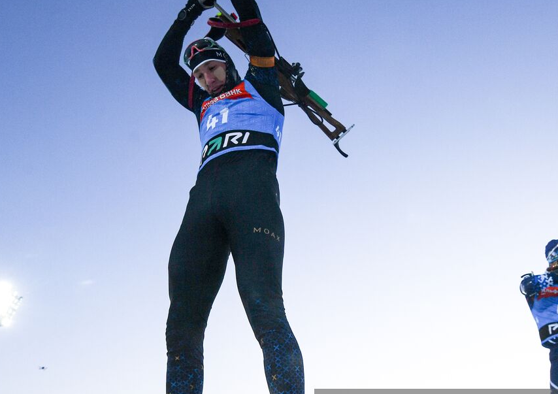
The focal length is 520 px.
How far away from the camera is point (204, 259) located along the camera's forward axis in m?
2.99

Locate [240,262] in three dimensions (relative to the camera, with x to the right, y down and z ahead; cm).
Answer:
(-21, 35, 281)

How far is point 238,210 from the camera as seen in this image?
2.89 meters

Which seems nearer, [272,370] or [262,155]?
[272,370]

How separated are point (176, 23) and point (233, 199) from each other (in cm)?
184

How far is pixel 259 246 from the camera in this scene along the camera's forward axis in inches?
110

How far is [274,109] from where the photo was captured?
11.4 feet

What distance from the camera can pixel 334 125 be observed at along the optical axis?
5.68 meters

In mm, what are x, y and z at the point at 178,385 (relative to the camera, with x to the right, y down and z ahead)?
(-520, 975, 2662)

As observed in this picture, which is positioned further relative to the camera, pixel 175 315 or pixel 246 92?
pixel 246 92

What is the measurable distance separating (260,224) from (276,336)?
24.5 inches

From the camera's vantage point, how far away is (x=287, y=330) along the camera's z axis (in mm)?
2621

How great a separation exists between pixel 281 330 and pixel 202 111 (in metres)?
1.75

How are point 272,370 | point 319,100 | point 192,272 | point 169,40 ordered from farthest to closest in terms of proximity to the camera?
point 319,100 > point 169,40 > point 192,272 > point 272,370

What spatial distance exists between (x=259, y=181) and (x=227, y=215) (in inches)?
10.7

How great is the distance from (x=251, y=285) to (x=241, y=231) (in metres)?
0.31

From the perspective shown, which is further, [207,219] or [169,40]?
[169,40]

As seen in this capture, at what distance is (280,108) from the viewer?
11.5ft

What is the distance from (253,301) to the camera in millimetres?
2689

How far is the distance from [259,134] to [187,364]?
1426mm

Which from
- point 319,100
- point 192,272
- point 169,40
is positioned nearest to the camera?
point 192,272

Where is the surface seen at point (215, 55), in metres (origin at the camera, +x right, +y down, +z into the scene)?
(-0.45, -1.00, 3.66)

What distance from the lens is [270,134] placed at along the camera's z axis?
3325 mm
